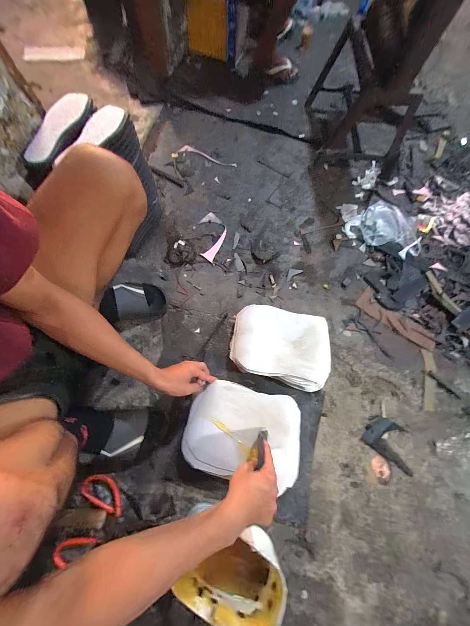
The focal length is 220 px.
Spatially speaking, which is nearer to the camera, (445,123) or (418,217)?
(418,217)

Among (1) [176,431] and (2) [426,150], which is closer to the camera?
(1) [176,431]

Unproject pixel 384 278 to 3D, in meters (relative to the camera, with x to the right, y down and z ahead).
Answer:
(0.537, -0.124, 0.787)

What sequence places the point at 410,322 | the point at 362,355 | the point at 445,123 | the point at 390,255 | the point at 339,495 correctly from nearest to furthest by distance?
the point at 339,495 < the point at 362,355 < the point at 410,322 < the point at 390,255 < the point at 445,123

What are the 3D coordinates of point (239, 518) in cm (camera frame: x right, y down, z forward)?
(0.7, 31.9, 34.0)

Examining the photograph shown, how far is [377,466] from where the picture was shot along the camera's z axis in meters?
0.55

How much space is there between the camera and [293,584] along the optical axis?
46.7 cm

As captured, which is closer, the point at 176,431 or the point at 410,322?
the point at 176,431

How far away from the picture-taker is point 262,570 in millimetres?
455

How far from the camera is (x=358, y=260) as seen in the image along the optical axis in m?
0.81

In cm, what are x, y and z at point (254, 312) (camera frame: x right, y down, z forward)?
(5.5, -0.1, 61.2)

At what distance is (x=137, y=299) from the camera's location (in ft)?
2.06

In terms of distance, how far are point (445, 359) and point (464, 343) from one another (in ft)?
0.33

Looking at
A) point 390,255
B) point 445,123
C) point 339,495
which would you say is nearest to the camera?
point 339,495

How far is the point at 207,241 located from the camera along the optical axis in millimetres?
814

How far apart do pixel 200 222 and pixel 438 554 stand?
3.677 feet

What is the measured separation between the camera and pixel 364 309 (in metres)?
0.75

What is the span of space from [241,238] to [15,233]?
664mm

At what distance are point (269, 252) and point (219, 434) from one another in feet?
2.00

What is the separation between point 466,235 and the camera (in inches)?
32.39

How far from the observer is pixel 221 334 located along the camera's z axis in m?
0.64

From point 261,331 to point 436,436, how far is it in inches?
21.26

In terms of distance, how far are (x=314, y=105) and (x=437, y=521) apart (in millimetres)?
1566
